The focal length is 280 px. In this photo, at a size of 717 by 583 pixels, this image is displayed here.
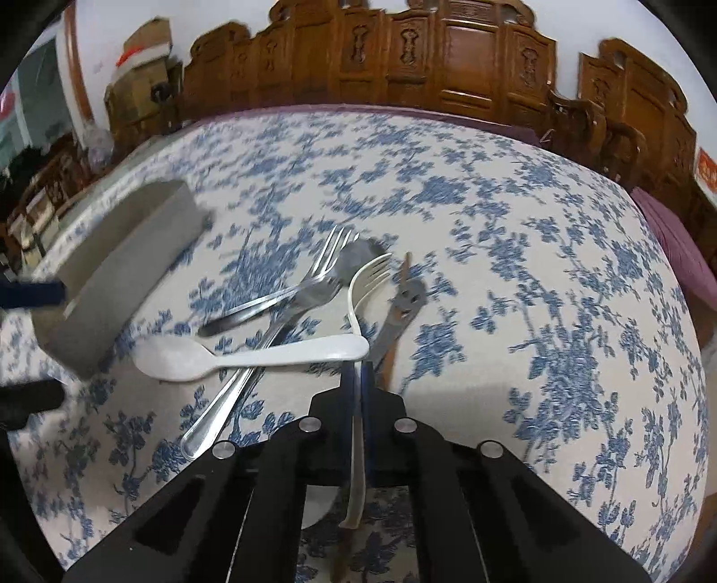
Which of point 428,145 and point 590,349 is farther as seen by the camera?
point 428,145

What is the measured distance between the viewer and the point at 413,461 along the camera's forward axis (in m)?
0.066

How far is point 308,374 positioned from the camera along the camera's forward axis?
5.82 inches

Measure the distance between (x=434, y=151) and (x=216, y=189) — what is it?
0.968 feet

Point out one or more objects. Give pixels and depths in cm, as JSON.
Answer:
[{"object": "white fork", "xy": [353, 296], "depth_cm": 17.0}, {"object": "white spoon", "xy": [242, 357], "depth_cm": 14.9}]

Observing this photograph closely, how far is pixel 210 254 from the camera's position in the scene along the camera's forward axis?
219 millimetres

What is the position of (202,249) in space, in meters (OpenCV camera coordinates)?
(-0.143, -0.049, 0.224)

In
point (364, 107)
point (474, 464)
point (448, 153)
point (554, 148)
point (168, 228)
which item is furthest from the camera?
point (364, 107)

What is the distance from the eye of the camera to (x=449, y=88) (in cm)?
79.6

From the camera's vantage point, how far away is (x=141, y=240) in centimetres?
17.2

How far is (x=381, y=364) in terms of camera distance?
0.490 feet

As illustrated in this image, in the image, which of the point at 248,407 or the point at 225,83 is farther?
the point at 225,83

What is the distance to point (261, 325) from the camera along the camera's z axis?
170 mm

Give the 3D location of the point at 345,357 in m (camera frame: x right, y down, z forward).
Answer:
(-0.006, 0.027, 0.135)

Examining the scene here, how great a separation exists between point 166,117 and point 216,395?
6.621 feet

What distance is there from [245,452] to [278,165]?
1.131 feet

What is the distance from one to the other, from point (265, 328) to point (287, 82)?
140.8 cm

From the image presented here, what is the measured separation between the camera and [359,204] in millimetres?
246
